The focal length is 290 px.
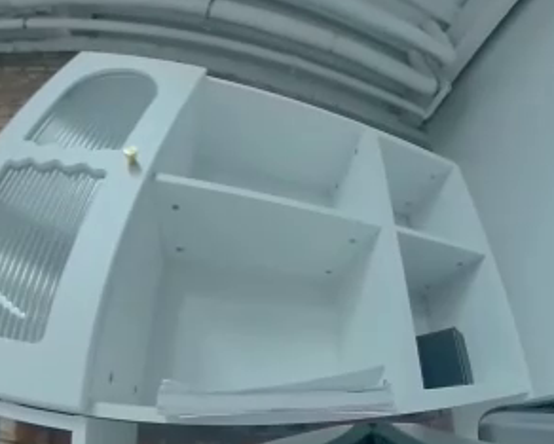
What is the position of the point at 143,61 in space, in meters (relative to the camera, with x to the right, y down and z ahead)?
(-0.293, -0.341, 0.599)

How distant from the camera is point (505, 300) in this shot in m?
0.459

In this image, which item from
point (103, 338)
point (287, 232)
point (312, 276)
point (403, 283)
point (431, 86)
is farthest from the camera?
point (431, 86)

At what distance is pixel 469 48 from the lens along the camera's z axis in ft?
3.587

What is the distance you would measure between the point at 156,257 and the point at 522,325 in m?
1.024

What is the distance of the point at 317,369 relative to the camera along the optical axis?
0.538 meters

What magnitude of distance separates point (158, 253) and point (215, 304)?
0.493 ft

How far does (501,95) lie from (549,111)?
276mm

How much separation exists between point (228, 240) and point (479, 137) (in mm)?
1158

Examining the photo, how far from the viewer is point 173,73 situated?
23.27 inches

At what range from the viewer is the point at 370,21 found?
3.157 feet

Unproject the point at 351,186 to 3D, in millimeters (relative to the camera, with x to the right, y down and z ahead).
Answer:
(179, -90, 692)

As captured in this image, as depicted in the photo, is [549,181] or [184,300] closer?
[184,300]

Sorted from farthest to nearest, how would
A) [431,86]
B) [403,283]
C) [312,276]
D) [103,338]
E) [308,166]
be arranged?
[431,86] > [308,166] > [312,276] > [403,283] > [103,338]

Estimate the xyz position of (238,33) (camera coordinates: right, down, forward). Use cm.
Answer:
(-18.6, -75.2, 112.0)

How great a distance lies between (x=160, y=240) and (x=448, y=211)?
2.292ft

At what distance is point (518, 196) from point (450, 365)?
76.7 centimetres

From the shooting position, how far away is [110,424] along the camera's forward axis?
0.303 m

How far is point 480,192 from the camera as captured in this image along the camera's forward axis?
3.200ft

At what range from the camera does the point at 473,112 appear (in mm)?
1125

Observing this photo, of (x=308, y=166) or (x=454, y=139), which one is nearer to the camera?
(x=308, y=166)

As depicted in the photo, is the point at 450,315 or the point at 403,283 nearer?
the point at 403,283

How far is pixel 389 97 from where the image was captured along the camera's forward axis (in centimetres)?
120.3
